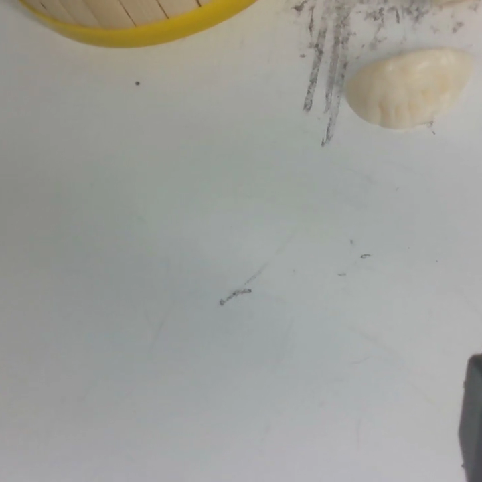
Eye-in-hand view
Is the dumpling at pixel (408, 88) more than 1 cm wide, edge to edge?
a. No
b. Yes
b. Yes
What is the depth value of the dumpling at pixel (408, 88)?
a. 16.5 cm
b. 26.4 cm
b. 26.4 cm
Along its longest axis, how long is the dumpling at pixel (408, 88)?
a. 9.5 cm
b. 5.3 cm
b. 5.3 cm
